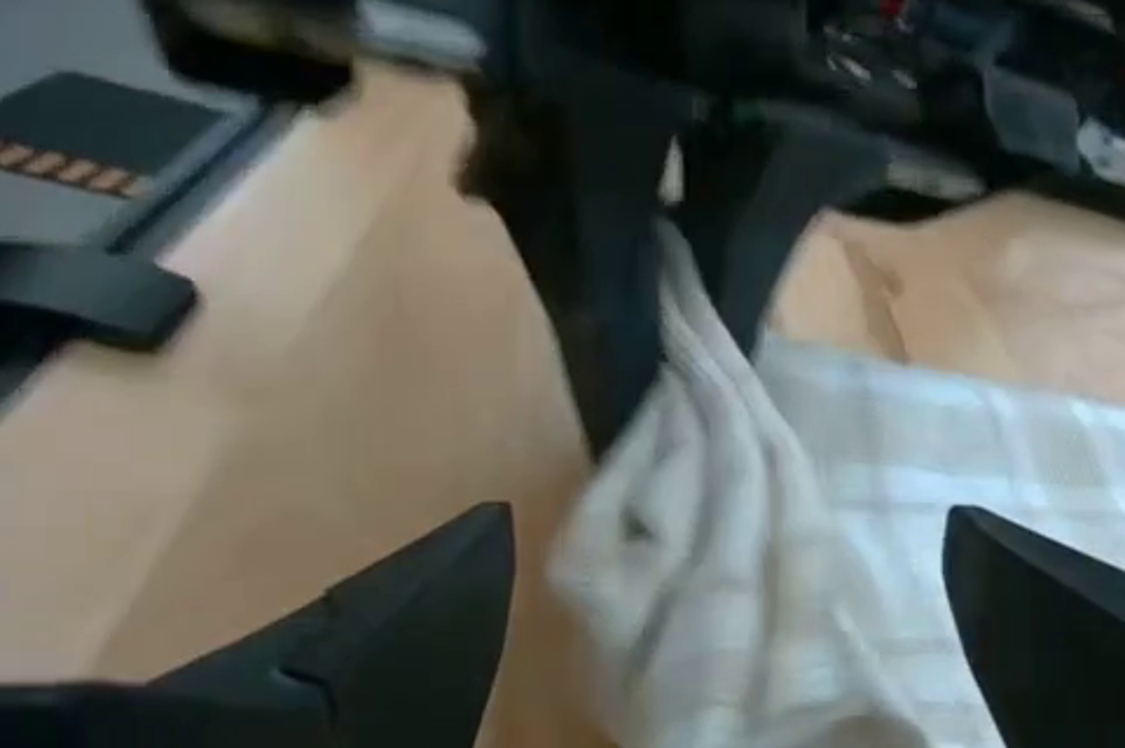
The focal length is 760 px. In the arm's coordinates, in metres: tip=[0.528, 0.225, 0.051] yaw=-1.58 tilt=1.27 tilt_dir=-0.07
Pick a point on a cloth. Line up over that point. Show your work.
Cloth: at (744, 564)
Going straight down, the gripper lands at: (691, 636)
Error right in the picture ≈ 0.009 m
Error up in the picture ≈ 0.013 m
Picture right, in the arm's axes = (cos(yaw), sin(yaw)) = (cos(-1.58), sin(-1.58)) = (-0.009, -1.000)
Picture up, in the arm's axes = (-sin(yaw), cos(yaw)) = (1.000, -0.009)
Move = error right × picture right + error up × picture up = 0.009 × (-0.009, -1.000) + 0.013 × (1.000, -0.009) = (0.013, -0.009) m
Target = tip + move = (0.528, 0.225) + (0.013, -0.009) = (0.541, 0.216) m
Distance to move = √(0.013² + (-0.009)²) = 0.016 m
Lined up before the move (within 0.02 m)? 0.016 < 0.02, so yes
